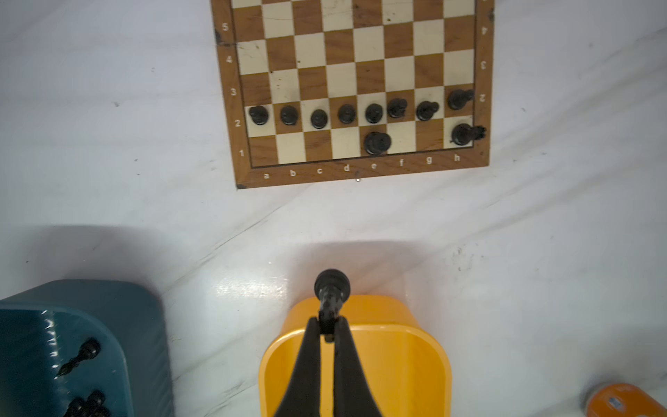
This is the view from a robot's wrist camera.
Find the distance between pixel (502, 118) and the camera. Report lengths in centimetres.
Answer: About 22.2 cm.
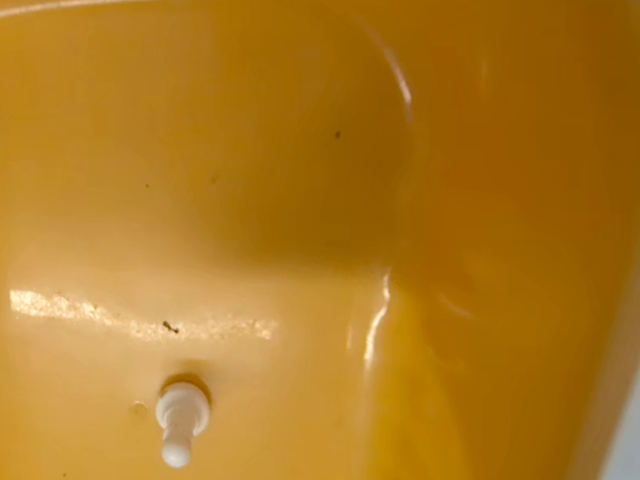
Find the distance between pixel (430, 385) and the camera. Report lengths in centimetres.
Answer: About 14.5 cm.
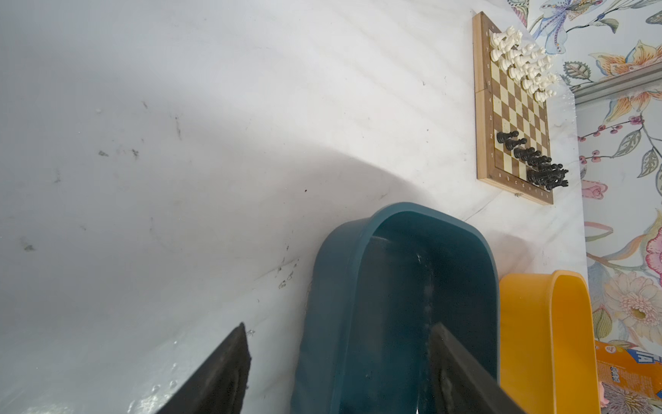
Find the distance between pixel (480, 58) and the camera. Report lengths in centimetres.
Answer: About 35.5 cm.
